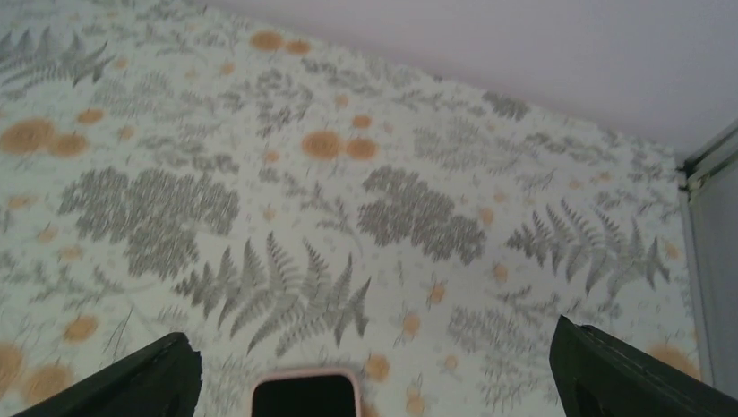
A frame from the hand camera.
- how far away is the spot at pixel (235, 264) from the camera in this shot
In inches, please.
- The spot at pixel (235, 264) sits about 12.6 inches away.
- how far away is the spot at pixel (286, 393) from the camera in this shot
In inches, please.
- The spot at pixel (286, 393) sits about 10.4 inches away.
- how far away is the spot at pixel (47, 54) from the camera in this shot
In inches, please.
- The spot at pixel (47, 54) sits about 17.0 inches away.
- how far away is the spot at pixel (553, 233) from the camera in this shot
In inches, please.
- The spot at pixel (553, 233) sits about 14.3 inches away.
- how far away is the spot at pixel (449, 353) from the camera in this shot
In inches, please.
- The spot at pixel (449, 353) sits about 11.6 inches away.
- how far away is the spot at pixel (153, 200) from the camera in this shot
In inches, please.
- The spot at pixel (153, 200) sits about 13.6 inches away.
